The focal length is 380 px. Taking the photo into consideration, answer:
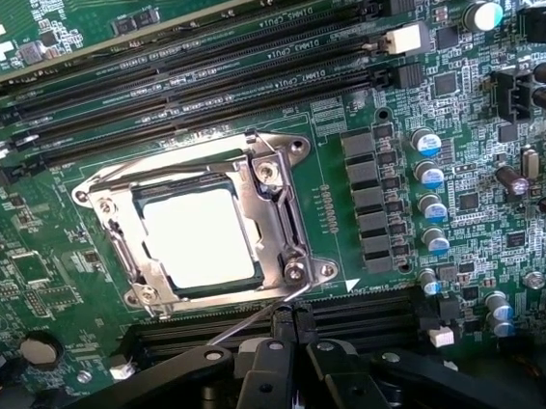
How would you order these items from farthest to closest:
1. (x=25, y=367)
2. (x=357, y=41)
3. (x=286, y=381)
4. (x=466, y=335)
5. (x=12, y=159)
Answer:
(x=25, y=367) → (x=466, y=335) → (x=12, y=159) → (x=357, y=41) → (x=286, y=381)

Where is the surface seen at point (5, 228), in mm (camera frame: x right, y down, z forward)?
(-126, 11, 173)

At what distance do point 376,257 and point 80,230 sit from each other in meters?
0.13

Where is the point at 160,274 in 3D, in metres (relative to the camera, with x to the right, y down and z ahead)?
(-0.050, 0.031, 0.167)

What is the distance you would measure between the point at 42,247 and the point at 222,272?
0.09m

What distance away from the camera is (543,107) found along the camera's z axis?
0.13 meters

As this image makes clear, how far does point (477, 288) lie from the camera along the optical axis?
165 millimetres

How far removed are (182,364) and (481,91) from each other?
12.8 cm

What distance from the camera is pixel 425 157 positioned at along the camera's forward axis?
0.14 meters

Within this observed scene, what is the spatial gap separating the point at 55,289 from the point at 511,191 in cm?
20.6

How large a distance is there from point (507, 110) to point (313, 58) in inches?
2.55

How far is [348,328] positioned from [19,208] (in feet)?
0.52

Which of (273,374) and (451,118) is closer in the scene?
(273,374)

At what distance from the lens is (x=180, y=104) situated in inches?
5.47

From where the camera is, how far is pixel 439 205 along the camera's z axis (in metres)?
0.14

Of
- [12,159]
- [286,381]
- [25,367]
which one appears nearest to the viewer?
[286,381]

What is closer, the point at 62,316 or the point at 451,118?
the point at 451,118

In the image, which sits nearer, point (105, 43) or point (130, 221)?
point (105, 43)

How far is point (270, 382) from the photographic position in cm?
8.5

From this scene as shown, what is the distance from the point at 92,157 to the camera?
153mm

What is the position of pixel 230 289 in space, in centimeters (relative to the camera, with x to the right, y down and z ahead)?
(-1.9, 3.8, 17.0)

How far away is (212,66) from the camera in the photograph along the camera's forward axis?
13.2 cm

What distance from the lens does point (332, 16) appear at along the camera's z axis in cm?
12.2
